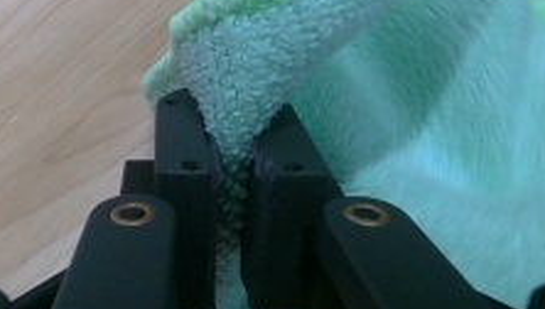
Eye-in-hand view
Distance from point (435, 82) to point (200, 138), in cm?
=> about 7.8 cm
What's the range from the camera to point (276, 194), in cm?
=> about 8.4 cm
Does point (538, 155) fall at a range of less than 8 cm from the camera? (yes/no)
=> no
